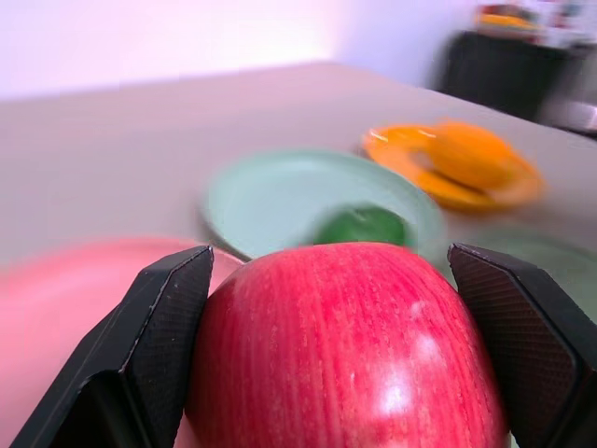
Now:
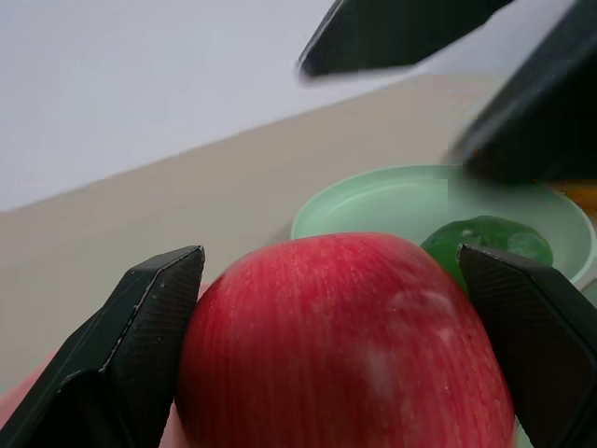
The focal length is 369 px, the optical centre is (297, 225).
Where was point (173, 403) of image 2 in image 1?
on the gripper
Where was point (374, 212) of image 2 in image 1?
[285, 187]
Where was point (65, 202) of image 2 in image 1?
out of view
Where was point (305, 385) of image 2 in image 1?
moved
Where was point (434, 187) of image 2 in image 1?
[336, 171]
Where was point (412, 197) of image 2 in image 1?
[318, 178]
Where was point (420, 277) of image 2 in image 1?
on the gripper
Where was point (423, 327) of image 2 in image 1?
on the gripper
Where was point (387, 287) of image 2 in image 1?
on the gripper
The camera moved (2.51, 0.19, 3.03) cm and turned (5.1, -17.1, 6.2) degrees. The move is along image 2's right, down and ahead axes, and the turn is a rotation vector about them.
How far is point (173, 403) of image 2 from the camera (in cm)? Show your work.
Match in image 1: it moves with the camera, so can't triangulate
Depth: about 8.0 cm
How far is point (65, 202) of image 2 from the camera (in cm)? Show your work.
Match in image 1: out of view, so can't triangulate
Depth: about 50.3 cm
